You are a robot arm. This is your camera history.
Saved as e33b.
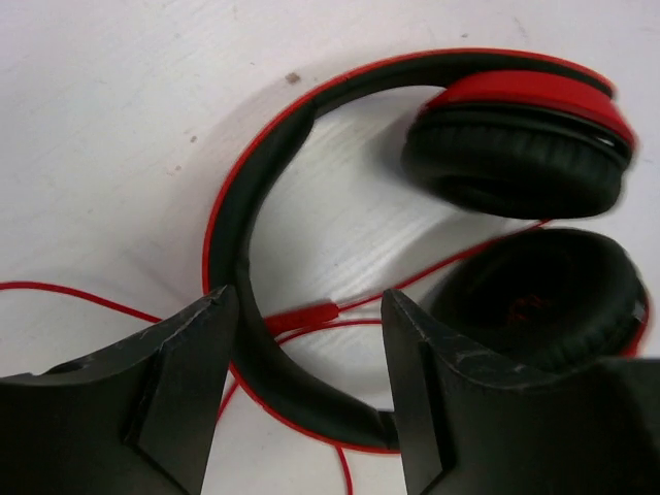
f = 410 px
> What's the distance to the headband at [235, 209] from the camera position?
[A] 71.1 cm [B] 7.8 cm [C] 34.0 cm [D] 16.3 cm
[D] 16.3 cm
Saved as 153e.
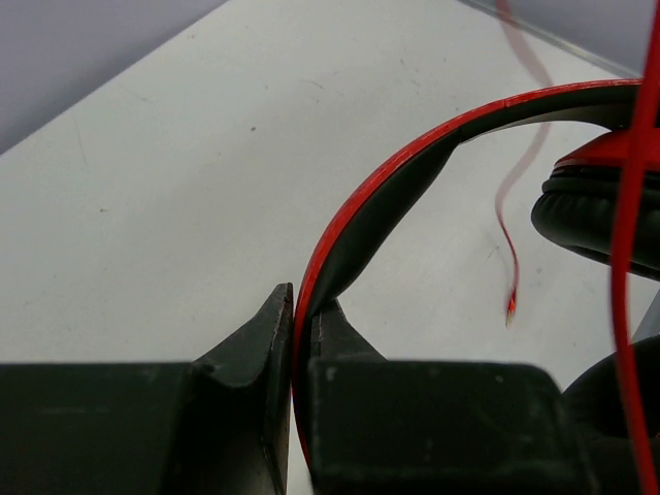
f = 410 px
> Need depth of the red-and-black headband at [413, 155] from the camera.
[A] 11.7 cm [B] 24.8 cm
[A] 11.7 cm
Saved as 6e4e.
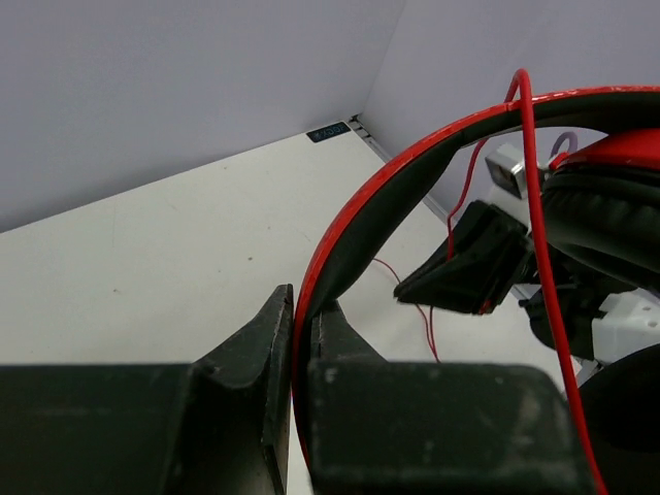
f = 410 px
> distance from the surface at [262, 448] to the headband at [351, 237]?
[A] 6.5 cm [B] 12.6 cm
[A] 6.5 cm
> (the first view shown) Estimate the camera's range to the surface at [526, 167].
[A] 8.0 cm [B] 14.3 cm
[B] 14.3 cm
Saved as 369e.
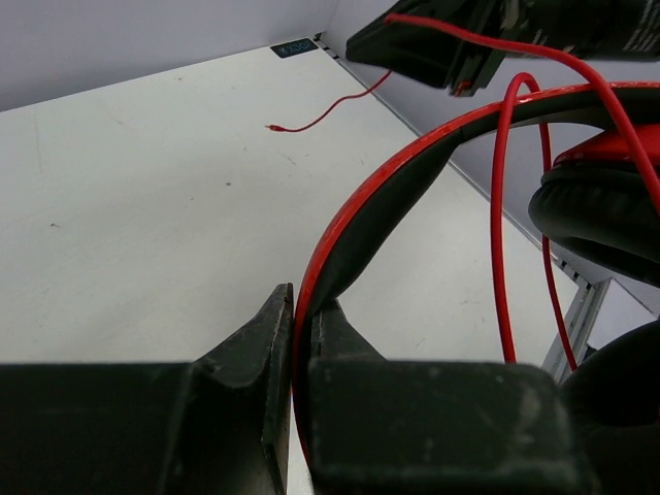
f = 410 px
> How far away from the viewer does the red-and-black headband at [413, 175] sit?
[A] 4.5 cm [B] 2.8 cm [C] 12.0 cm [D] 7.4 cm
[C] 12.0 cm
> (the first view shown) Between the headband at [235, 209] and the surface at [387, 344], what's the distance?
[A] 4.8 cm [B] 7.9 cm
[B] 7.9 cm
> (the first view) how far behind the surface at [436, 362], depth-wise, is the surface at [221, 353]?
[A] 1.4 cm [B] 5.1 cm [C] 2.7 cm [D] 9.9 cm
[B] 5.1 cm
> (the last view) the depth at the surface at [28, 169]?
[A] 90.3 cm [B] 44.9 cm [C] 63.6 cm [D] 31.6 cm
[B] 44.9 cm
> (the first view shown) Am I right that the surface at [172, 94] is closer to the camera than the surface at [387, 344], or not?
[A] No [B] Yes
[A] No
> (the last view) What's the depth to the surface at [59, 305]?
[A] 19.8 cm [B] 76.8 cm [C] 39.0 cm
[C] 39.0 cm
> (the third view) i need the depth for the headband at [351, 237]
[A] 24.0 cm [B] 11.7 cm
[B] 11.7 cm
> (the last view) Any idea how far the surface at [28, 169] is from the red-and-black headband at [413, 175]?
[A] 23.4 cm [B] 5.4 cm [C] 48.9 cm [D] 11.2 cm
[C] 48.9 cm
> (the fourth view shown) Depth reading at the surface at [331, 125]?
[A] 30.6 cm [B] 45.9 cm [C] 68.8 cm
[C] 68.8 cm
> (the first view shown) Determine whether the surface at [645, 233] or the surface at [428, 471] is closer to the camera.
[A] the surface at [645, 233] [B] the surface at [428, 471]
[B] the surface at [428, 471]
